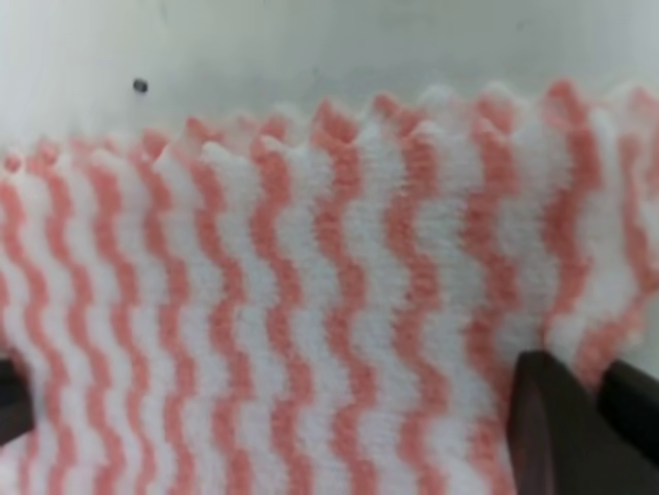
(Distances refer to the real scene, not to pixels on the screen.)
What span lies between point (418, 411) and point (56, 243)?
0.096 m

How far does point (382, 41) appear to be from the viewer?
0.398 ft

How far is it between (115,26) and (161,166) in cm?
3.3

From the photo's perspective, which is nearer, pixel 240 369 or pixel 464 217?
pixel 464 217

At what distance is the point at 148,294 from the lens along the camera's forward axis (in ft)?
0.523

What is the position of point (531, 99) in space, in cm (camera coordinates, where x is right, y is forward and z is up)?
(4.1, 12.1, 3.2)

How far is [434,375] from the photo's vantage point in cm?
13.3

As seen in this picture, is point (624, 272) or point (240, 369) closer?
point (624, 272)

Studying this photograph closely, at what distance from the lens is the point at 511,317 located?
127 mm

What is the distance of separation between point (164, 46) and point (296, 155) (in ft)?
0.123

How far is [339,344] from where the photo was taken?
0.142 metres

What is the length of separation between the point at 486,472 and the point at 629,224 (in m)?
0.056

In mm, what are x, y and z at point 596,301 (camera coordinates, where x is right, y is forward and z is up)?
(53, 121, -7)

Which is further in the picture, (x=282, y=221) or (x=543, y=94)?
(x=282, y=221)

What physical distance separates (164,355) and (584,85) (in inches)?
4.47

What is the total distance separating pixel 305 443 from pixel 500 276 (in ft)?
0.192

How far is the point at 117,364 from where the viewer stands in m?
0.161

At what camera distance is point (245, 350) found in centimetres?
15.2

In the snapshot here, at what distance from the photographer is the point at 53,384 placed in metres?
0.165

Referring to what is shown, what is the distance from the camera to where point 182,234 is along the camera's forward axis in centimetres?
14.8

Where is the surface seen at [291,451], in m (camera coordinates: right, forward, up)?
(-0.006, 0.143, -0.042)
